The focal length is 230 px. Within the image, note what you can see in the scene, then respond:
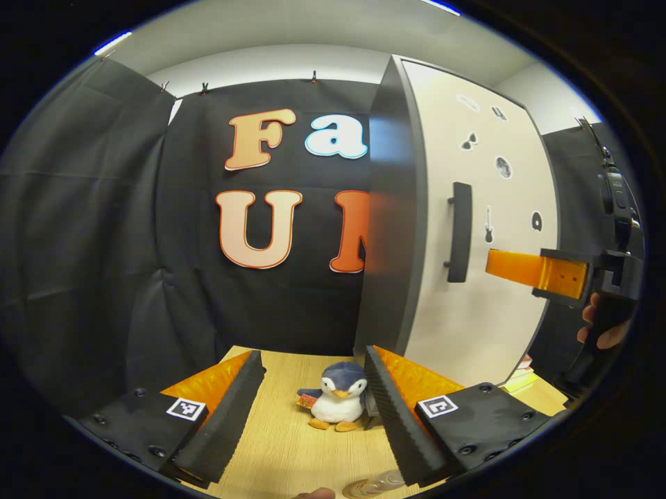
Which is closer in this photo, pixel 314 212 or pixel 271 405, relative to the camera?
pixel 271 405

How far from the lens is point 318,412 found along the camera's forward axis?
402mm

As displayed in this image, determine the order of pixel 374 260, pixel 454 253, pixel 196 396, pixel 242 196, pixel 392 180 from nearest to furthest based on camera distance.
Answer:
1. pixel 196 396
2. pixel 454 253
3. pixel 392 180
4. pixel 374 260
5. pixel 242 196

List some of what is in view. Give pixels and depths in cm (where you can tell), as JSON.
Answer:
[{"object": "light wooden tabletop", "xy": [284, 450]}, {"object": "small plush penguin", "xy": [335, 405], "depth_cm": 39.4}, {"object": "handle", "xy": [458, 231], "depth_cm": 26.5}, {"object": "dark side panel", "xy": [391, 222], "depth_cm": 41.8}]

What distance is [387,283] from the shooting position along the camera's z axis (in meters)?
0.42

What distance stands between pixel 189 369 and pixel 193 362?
1.86 inches

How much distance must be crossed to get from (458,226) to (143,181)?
980 mm

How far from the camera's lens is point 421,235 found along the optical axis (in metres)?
0.30

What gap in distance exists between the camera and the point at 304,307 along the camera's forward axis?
2.597 feet

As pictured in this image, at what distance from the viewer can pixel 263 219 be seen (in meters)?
0.76

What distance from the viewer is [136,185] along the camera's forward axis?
1.830 feet

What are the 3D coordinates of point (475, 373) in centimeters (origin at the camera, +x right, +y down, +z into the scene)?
(31.8, 29.9, 33.7)

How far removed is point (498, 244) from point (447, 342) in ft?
0.67

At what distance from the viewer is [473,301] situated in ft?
1.02

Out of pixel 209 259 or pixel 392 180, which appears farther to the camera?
pixel 209 259

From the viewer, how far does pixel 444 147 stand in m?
0.29

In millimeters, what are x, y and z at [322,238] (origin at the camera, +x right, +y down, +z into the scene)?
(-34, -45, 768)

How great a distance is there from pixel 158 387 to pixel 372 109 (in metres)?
1.41
